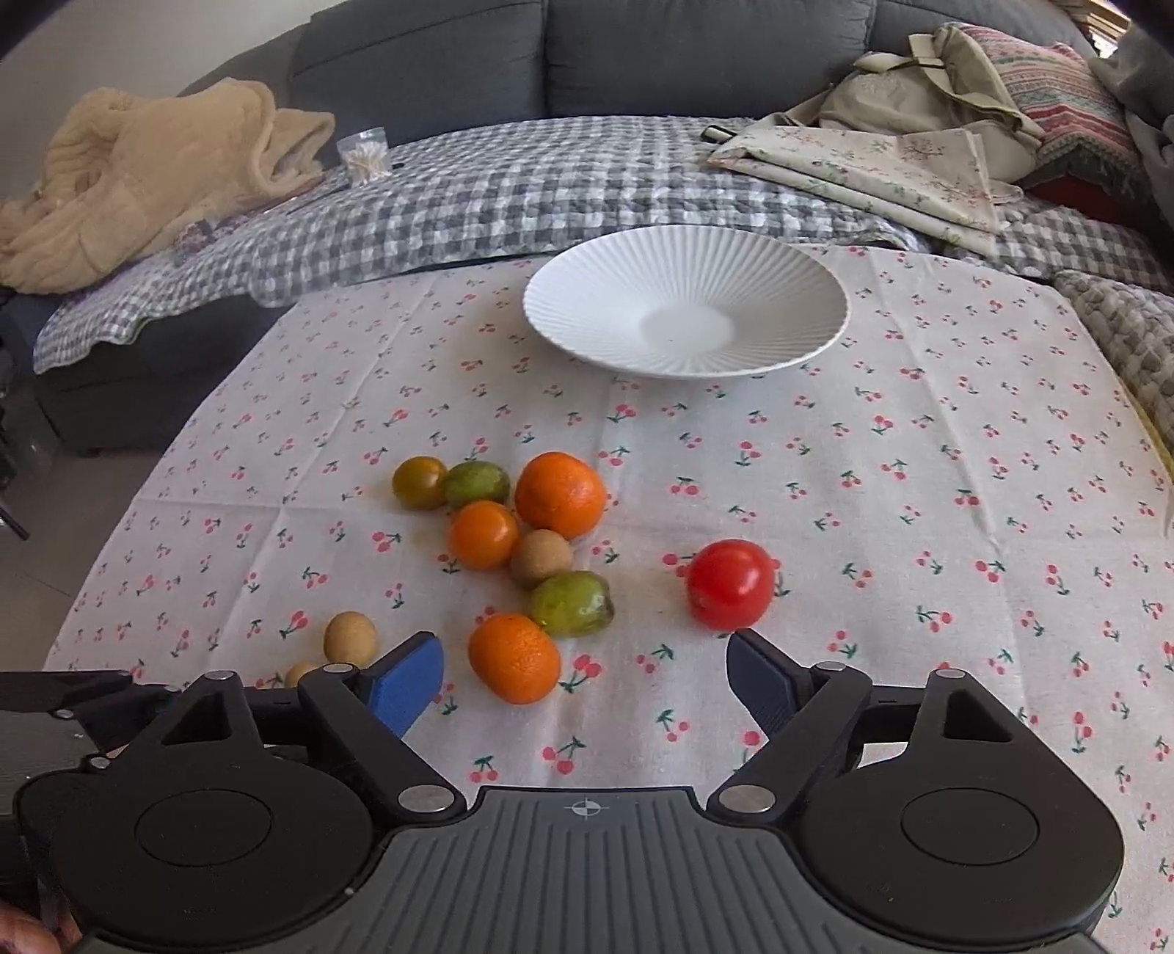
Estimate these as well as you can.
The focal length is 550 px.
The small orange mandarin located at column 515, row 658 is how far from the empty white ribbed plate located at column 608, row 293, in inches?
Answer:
11.2in.
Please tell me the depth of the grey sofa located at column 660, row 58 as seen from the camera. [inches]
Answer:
27.0in.
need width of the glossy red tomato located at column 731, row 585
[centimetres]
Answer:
3.7cm.
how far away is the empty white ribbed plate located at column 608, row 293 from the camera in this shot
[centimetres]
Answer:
38.1cm.
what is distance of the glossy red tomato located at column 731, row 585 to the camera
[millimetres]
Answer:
203mm.
